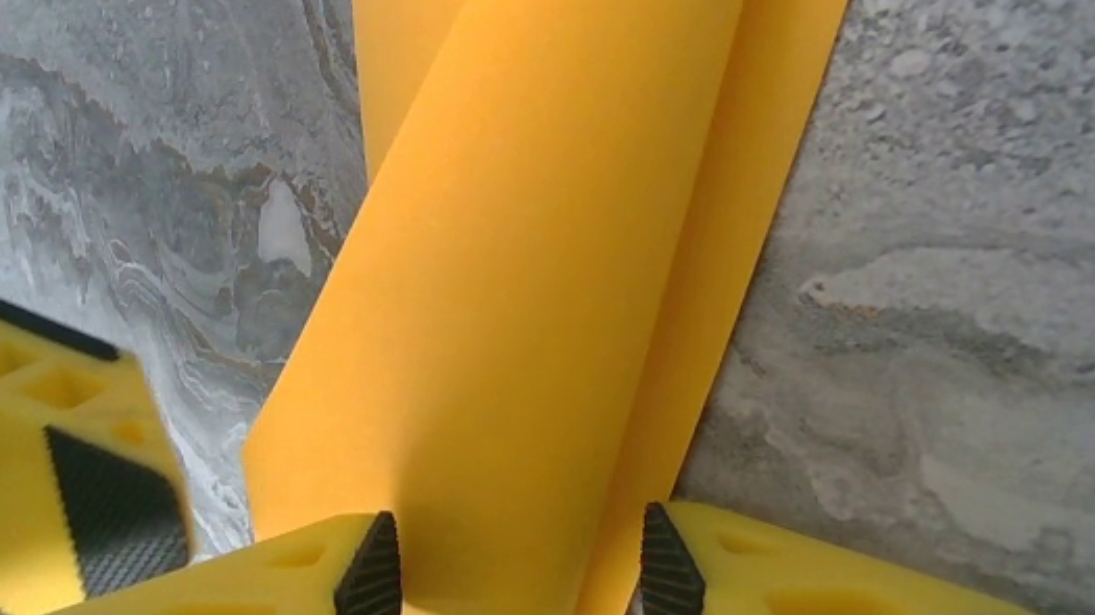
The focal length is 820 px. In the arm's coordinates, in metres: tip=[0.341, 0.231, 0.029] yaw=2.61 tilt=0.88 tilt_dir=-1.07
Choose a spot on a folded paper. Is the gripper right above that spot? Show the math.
Folded paper: at (574, 197)
Going straight down, the gripper lands at: (523, 546)
Gap right in the image ≈ 0.013 m
Gap up in the image ≈ 0.040 m
Image right, in the arm's axes = (cos(yaw), sin(yaw)) = (cos(2.61), sin(2.61)) = (-0.862, 0.507)
Image up, in the arm's axes = (-sin(yaw), cos(yaw)) = (-0.507, -0.862)
Move = gap right · image right + gap up · image up = 0.013 · (-0.862, 0.507) + 0.040 · (-0.507, -0.862) = (-0.031, -0.028) m
Target = tip + move = (0.341, 0.231) + (-0.031, -0.028) = (0.310, 0.203) m
Length of the move = √((-0.031)² + (-0.028)²) = 0.042 m
Lined up (within 0.02 m)? 0.042 ≥ 0.02, so no
